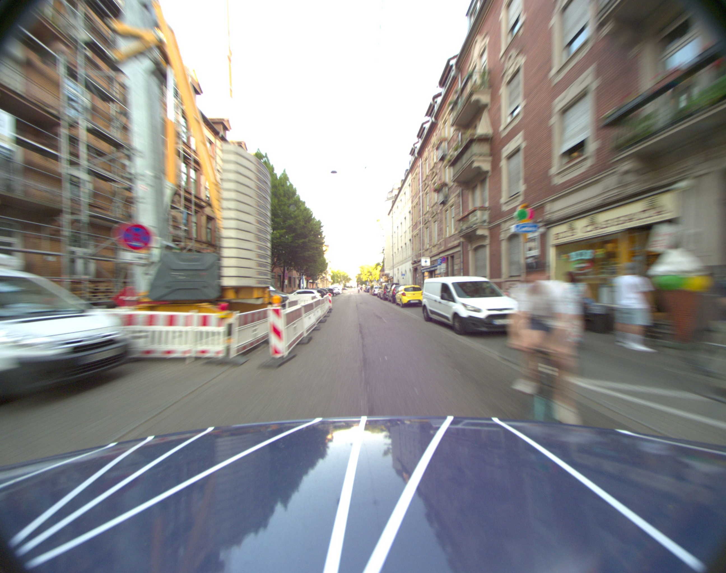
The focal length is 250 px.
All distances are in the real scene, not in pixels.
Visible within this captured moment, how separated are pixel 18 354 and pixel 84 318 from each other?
1.39m

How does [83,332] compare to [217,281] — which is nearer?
[83,332]

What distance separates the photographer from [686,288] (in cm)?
492

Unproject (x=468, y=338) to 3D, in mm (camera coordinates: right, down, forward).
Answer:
(3061, 1461, 7510)

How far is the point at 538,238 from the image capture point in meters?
9.75

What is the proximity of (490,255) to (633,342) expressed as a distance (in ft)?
28.1

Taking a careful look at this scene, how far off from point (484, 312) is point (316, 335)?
5594 mm

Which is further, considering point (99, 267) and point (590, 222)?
point (99, 267)

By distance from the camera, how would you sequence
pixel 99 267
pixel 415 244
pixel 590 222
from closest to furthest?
pixel 590 222 → pixel 99 267 → pixel 415 244

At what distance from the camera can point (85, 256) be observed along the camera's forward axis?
36.7ft

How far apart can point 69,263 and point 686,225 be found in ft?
67.3

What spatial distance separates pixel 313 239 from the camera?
86.7 feet

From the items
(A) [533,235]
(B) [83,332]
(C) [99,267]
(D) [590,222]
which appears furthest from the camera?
(C) [99,267]

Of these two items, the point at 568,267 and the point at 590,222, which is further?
the point at 568,267

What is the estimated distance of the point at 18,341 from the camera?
335 cm

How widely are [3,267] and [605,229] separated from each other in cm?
1579

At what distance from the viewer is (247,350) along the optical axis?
6173 millimetres

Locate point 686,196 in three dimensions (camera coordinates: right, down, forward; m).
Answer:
(6.78, -1.95, 5.36)

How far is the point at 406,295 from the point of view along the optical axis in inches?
686

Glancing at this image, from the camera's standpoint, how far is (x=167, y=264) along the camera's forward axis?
23.9ft

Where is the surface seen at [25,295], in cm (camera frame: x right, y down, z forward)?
(-559, 9, 420)

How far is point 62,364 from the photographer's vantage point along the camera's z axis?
3493mm

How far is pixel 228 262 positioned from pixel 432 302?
6.90m
